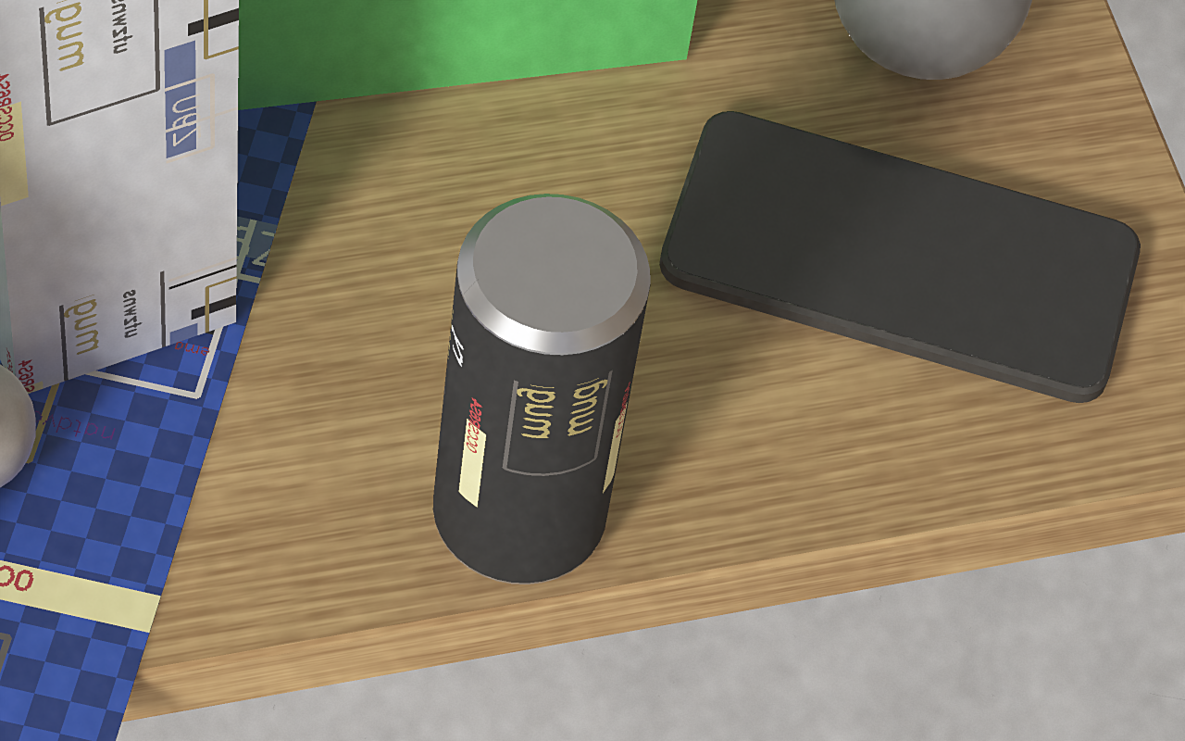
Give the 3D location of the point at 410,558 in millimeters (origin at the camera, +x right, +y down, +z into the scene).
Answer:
(-55, 57, 1034)

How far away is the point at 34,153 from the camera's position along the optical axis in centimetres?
95.4

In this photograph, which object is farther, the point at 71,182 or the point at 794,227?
the point at 794,227

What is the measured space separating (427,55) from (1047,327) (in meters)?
0.219

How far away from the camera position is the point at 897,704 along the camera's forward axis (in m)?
2.015

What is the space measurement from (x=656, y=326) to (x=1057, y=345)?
12.7 cm

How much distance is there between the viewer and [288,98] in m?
1.119

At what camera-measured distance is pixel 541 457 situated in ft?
3.173

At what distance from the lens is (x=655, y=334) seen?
108.7 cm

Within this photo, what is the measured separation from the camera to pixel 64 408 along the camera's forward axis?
1.051 metres

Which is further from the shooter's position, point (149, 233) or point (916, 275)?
point (916, 275)

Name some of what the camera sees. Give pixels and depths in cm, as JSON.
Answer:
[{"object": "can", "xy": [537, 385], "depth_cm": 93.7}]

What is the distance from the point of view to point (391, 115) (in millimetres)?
1125

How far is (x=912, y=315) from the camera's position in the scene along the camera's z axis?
109.0 cm

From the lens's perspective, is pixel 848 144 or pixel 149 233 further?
pixel 848 144

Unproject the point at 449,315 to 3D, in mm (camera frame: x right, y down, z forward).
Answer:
(-45, -17, 1083)

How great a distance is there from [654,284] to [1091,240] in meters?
0.143

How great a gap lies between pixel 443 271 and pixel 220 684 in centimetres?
15.7
